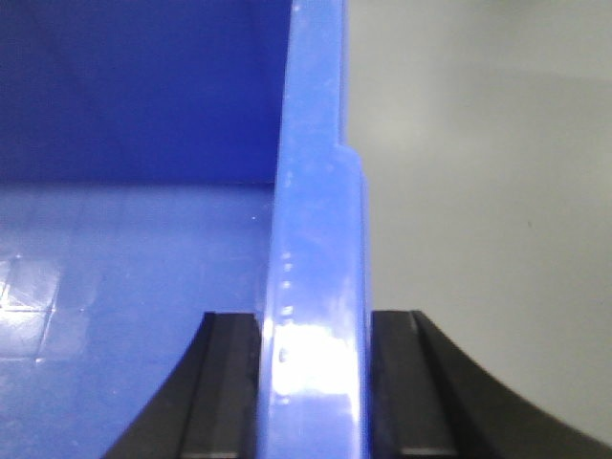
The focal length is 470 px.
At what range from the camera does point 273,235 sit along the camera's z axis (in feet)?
0.351

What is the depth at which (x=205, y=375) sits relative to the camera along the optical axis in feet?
0.289

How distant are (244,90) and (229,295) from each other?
0.128m

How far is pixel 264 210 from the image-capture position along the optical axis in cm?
32.6

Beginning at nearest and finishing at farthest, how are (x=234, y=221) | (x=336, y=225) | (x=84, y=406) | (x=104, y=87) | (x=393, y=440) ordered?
1. (x=393, y=440)
2. (x=336, y=225)
3. (x=104, y=87)
4. (x=84, y=406)
5. (x=234, y=221)

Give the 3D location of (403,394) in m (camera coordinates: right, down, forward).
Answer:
(0.017, 0.032, 0.084)

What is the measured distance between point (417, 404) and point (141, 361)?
228 millimetres

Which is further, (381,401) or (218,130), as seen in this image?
(218,130)

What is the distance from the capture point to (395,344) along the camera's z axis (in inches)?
3.85

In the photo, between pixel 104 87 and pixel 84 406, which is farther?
pixel 84 406

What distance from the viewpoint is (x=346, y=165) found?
0.384 feet

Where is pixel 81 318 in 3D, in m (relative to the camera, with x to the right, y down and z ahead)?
(-0.132, 0.062, 0.282)

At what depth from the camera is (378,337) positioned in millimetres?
100

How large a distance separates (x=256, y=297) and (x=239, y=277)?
0.061 ft

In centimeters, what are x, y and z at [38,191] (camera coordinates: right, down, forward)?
(-18.5, -1.6, 33.0)

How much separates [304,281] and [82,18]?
6.87 inches

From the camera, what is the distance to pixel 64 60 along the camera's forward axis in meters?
0.218

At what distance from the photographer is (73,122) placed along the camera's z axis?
256 mm

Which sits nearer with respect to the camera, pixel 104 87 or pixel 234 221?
pixel 104 87

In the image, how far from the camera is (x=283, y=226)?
4.26 inches

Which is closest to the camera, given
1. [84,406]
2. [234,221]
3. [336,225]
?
[336,225]

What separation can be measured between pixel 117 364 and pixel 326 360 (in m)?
0.220

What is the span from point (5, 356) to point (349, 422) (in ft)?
0.830
